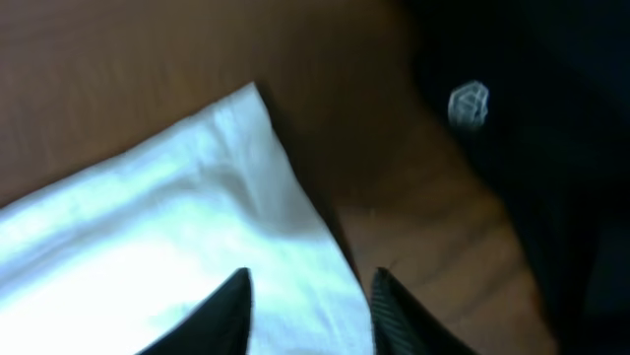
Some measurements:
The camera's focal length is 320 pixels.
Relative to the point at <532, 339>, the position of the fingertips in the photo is higher.
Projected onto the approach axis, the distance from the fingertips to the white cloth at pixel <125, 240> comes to 2.4 in.
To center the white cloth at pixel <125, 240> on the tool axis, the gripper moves 3.8 in to the left and 1.0 in down.
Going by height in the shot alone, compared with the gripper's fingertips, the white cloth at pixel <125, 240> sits higher.
